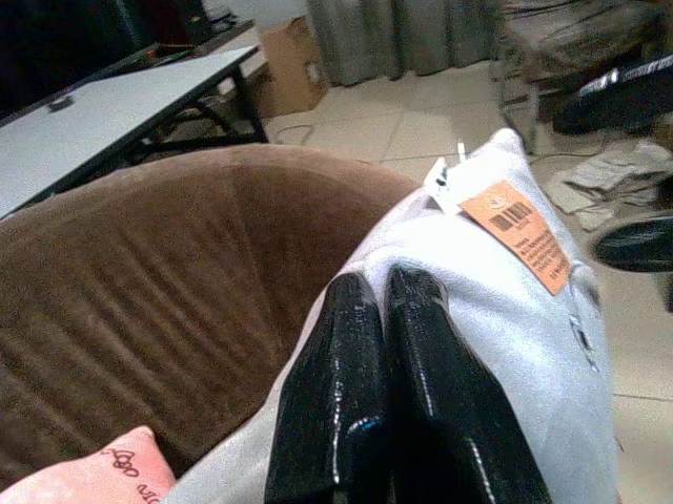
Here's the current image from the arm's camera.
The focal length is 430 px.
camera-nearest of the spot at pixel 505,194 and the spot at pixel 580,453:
The spot at pixel 580,453.
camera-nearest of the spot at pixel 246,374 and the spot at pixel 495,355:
The spot at pixel 495,355.
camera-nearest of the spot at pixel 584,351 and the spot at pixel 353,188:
The spot at pixel 584,351.
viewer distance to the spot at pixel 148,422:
551 millimeters.
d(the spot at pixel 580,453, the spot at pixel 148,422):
563 millimeters.
